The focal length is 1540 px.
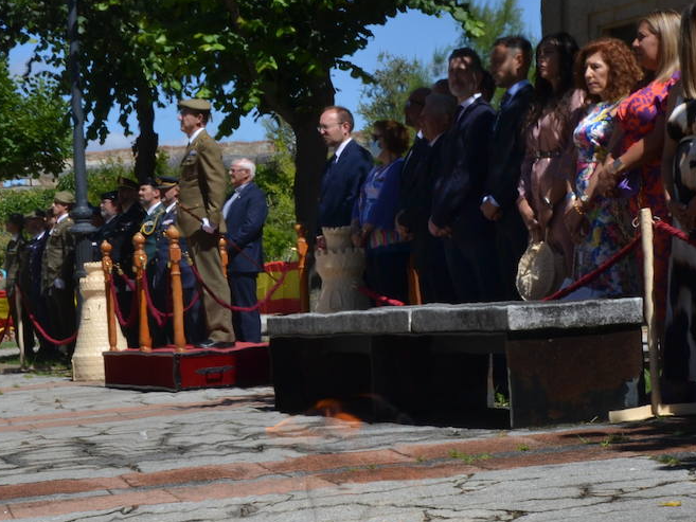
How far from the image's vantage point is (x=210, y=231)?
43.7 ft

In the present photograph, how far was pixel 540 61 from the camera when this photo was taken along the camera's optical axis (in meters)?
8.72

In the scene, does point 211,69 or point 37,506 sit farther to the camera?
point 211,69

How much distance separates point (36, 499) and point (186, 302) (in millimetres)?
8106

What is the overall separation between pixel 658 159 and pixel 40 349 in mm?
12468

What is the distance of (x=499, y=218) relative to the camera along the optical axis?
9190 mm

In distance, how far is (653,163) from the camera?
7.98 m

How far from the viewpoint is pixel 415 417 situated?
8.82m

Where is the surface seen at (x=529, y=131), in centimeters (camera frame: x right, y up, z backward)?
(102, 72, -867)

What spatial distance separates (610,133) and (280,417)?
284cm

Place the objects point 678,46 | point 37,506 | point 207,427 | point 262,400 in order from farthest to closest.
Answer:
point 262,400, point 207,427, point 678,46, point 37,506

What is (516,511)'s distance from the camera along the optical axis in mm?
5115

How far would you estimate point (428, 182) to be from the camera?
9.83 m

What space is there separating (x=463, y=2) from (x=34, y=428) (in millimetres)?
10827

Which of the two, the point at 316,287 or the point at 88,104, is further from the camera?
the point at 88,104

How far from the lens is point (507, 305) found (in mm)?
7540

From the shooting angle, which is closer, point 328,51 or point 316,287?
point 316,287

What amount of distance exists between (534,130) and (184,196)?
5.38m

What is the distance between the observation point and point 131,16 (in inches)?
1040

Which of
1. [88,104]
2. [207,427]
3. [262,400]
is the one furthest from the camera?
[88,104]

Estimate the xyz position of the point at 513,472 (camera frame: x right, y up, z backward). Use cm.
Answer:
(66, -85, -614)

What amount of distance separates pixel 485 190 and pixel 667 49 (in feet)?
5.44

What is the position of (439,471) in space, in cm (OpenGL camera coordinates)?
(38, -87, -633)
